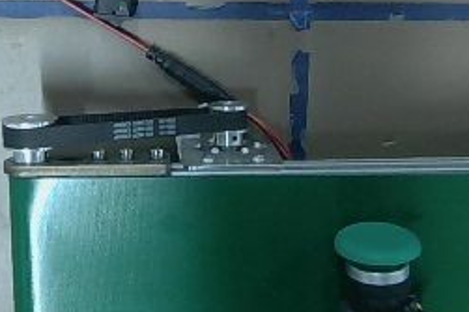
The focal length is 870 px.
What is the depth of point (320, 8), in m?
0.478
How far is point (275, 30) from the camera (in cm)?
48.0
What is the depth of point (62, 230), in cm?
41.8
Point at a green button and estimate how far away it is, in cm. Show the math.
Position in the image: (370, 243)
Opposite edges: (335, 244), (419, 244)
Size in pixels = 419 - 335 = 84 px
Actual size ≈ 3.9 cm
Depth = focal length × actual size / size in pixels = 870 × 3.9 / 84 = 40.4 cm
